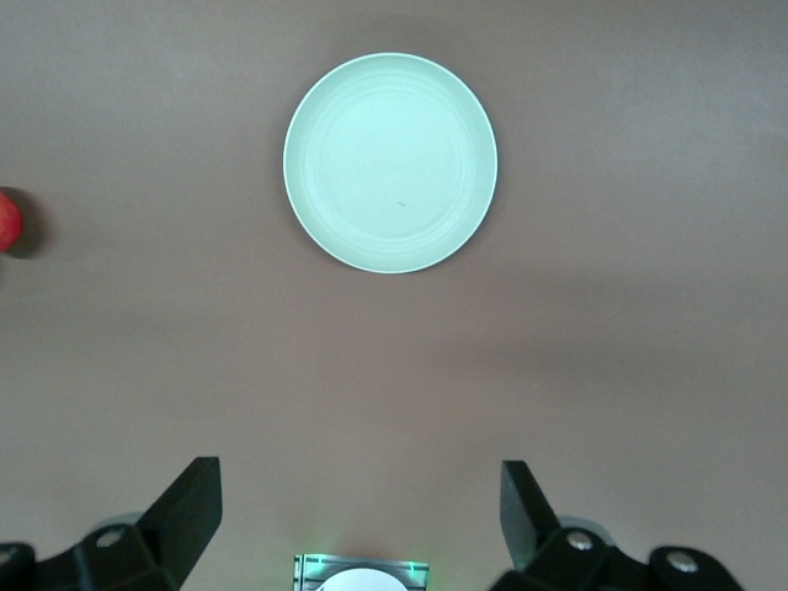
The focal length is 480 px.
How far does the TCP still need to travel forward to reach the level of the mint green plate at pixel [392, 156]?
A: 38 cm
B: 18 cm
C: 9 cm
A
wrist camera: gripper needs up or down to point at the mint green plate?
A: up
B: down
A
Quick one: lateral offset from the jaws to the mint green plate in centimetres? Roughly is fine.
right 1 cm
